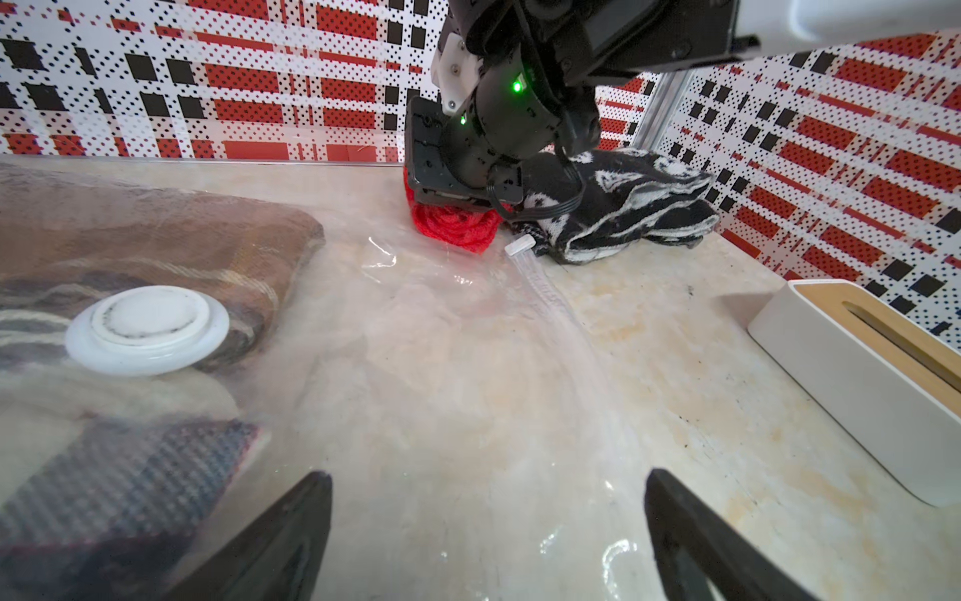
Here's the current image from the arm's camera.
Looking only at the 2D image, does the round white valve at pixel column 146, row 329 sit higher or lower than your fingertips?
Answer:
higher
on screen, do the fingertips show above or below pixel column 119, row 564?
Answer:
above
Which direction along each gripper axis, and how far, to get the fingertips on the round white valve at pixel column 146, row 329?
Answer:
14.6 cm to the left, 1.1 cm up, 6.2 cm forward
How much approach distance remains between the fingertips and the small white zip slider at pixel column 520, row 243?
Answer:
27.4 cm
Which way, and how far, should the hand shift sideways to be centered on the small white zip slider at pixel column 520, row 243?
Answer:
3.9 cm to the right
